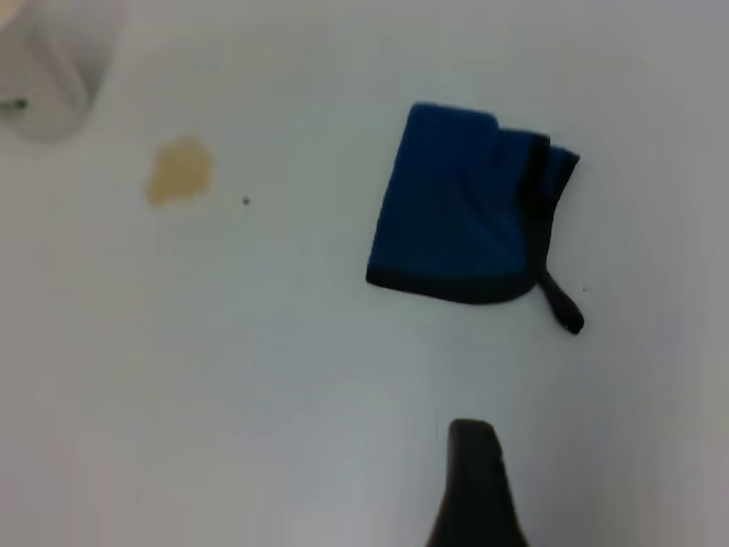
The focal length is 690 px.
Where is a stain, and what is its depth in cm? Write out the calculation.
Pixel: (183, 162)
Edge pixels: (146, 184), (210, 158)
Size in the image = √((210 - 146)² + (184 - 158)²) = 69 px
Actual size ≈ 4.6 cm
Depth = focal length × actual size / size in the image = 690 × 4.6 / 69 = 46.0 cm
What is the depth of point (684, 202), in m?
0.43
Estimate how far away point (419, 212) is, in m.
0.43
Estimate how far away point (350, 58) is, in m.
0.49
